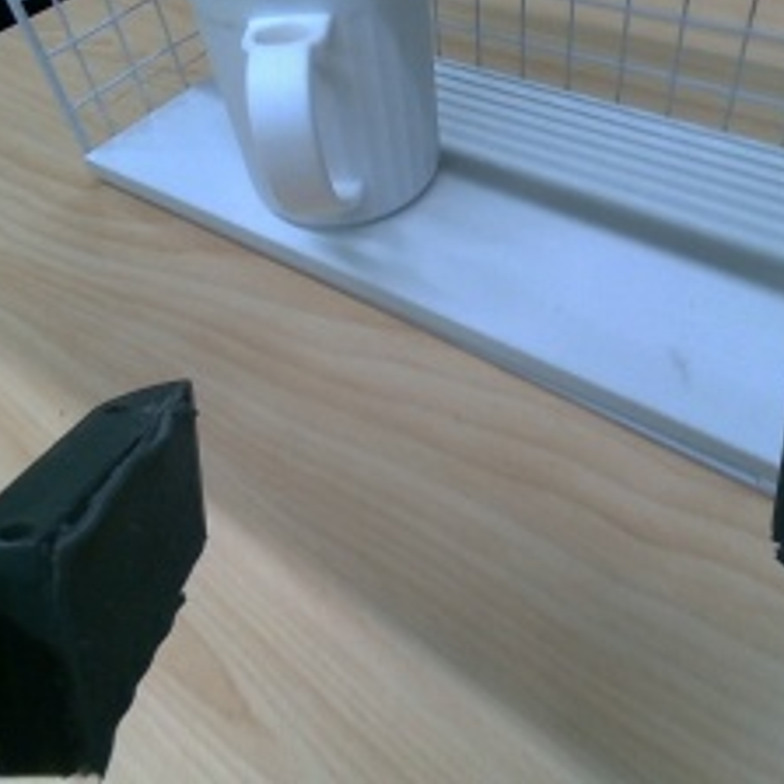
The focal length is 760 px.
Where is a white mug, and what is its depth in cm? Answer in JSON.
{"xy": [313, 8], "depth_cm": 23.7}
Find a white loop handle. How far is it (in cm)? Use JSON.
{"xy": [281, 40], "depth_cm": 23.8}
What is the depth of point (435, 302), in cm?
28.0
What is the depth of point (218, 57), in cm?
26.4
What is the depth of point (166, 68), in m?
0.455
